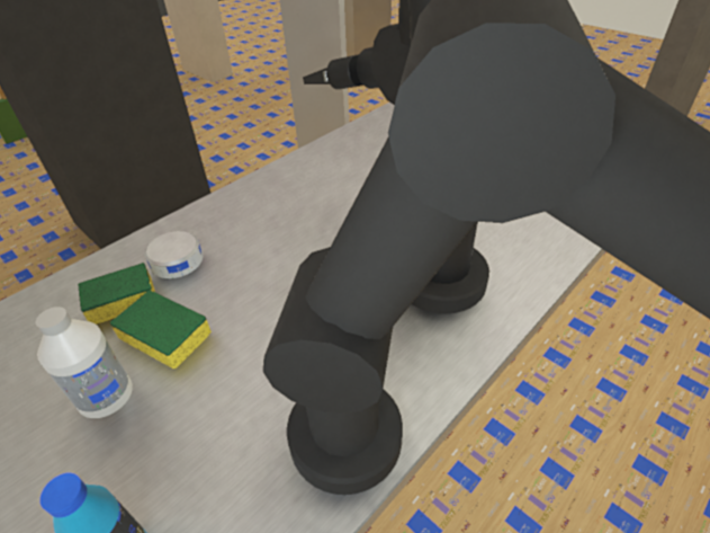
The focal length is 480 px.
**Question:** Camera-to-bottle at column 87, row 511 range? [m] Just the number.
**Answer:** 0.389

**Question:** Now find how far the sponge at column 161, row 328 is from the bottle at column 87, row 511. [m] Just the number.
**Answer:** 0.284

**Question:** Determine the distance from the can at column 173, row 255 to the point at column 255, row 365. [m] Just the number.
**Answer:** 0.243

